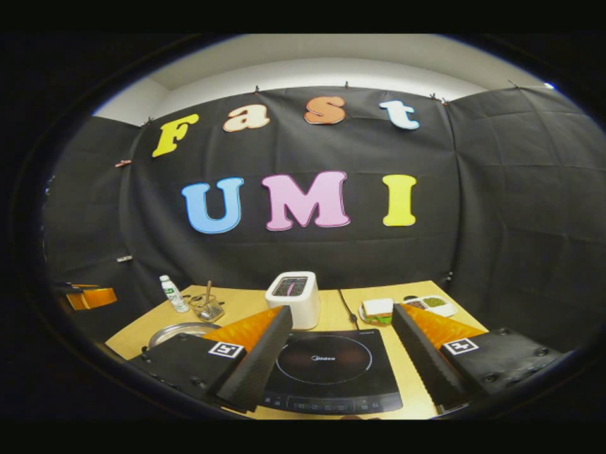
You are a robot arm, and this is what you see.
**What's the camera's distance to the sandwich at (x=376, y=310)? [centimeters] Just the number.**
46.9

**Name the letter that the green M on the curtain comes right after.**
It comes after U, but the M is pink, not green.

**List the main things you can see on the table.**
On the table are a bottle, a glass container with a utensil in it, a round metal item, a white appliance, a black cooktop, a sandwich and a dish with green contents.

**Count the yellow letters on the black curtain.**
There are two yellow letters on the curtain.

